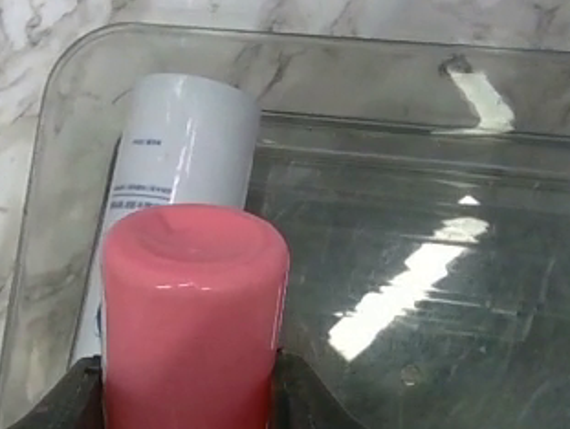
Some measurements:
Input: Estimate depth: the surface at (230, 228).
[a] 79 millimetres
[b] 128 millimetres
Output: [b] 128 millimetres
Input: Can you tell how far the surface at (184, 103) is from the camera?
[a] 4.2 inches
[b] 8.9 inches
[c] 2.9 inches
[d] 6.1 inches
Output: [b] 8.9 inches
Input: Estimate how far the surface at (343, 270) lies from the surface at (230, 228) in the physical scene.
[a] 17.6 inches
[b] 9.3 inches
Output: [b] 9.3 inches
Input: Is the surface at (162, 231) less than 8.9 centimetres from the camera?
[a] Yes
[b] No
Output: [b] No
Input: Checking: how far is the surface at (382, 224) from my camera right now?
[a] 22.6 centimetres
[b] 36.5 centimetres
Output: [b] 36.5 centimetres
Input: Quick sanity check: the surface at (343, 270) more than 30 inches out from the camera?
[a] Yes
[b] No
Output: [b] No
